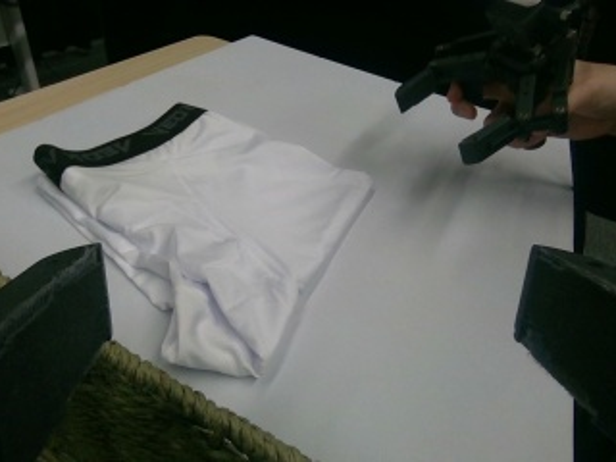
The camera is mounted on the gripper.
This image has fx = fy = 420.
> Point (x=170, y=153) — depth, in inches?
Roughly 14.6 in from the viewpoint.
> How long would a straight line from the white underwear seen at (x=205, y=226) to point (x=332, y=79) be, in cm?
Straight line: 36.8 cm.
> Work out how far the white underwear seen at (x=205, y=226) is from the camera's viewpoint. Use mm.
311 mm, roughly.
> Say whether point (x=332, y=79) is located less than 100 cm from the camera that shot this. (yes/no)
Yes
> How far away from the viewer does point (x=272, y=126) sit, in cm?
The depth is 46.8 cm.
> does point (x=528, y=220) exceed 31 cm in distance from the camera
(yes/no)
Yes
